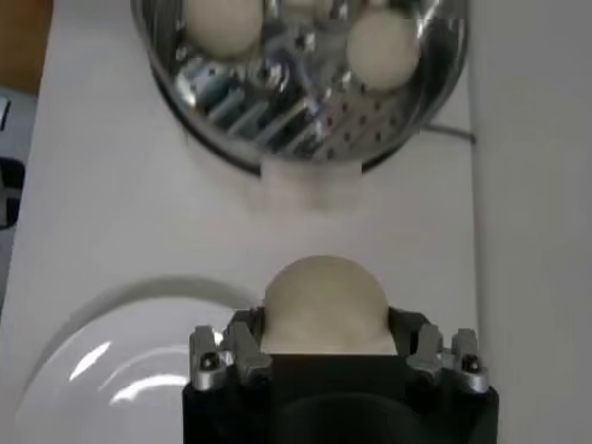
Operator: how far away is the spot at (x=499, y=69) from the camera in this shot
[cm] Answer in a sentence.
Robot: The spot at (x=499, y=69) is at a depth of 54.2 centimetres.
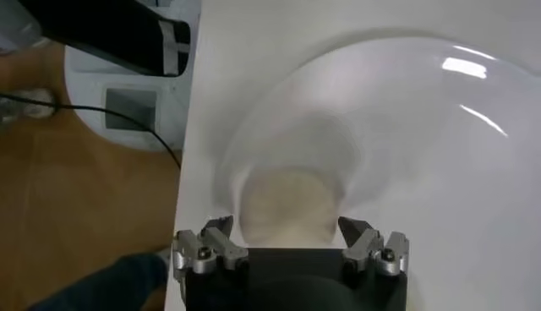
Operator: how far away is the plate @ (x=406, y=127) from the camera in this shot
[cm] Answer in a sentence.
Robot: The plate @ (x=406, y=127) is at a depth of 24.2 centimetres.
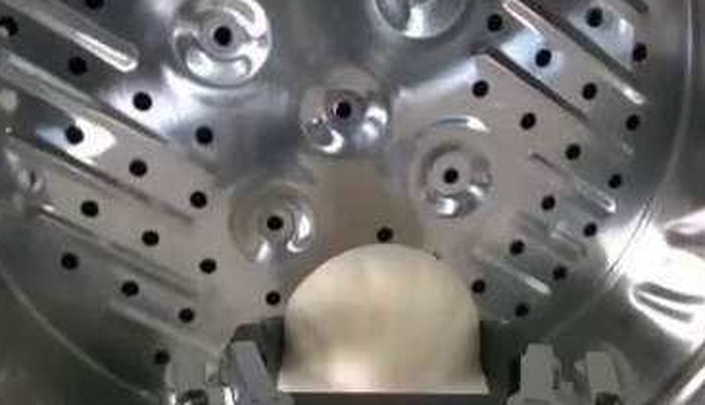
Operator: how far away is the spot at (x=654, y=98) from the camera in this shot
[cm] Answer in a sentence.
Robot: The spot at (x=654, y=98) is at a depth of 25.3 centimetres.
